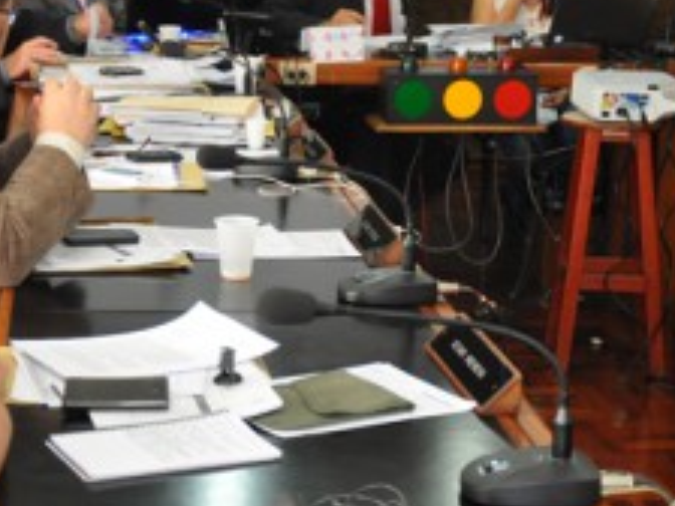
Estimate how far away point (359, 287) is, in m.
2.26
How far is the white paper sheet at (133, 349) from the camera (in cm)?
209.2
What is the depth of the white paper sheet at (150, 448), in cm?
177.1
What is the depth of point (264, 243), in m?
2.69
